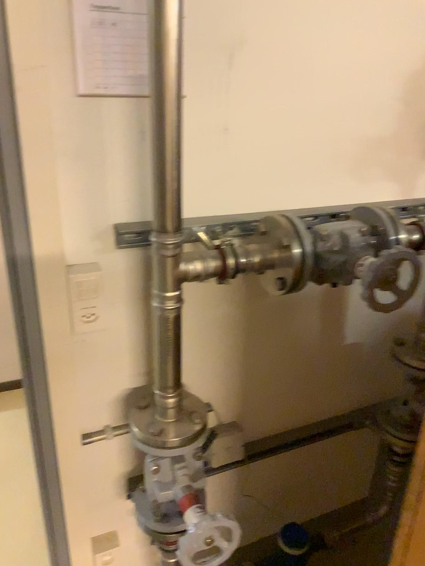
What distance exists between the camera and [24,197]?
87 cm

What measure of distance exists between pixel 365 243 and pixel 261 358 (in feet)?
1.61

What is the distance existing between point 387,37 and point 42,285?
37.2 inches

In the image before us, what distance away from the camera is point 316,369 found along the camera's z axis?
1405mm

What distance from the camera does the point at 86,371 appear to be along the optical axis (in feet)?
3.53

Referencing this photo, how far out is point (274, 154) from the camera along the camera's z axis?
3.55 feet

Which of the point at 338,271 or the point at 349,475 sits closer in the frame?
the point at 338,271

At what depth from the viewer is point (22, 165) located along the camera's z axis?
33.2 inches

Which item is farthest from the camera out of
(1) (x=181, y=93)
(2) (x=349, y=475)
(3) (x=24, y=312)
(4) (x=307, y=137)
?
(2) (x=349, y=475)

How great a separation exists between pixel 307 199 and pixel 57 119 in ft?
1.98

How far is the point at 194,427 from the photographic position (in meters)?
0.96

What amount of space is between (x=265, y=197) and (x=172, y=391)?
1.62 ft

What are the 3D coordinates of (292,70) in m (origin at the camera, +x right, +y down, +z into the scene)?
(0.17, -0.45, 1.02)

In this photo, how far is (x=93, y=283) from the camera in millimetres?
984

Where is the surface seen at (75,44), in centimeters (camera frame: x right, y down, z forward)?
(-24, -41, 84)

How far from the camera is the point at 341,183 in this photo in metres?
1.19

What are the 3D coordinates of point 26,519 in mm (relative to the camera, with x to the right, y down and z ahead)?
(-693, 911, 1769)

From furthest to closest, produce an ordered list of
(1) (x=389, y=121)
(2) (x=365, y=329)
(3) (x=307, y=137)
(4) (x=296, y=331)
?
(2) (x=365, y=329) > (4) (x=296, y=331) > (1) (x=389, y=121) > (3) (x=307, y=137)

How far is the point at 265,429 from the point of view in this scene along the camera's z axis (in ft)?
4.62

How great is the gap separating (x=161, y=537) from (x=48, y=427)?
0.35 m

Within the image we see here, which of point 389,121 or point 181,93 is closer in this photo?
point 181,93

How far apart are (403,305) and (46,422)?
1.05 meters

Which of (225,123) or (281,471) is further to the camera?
(281,471)
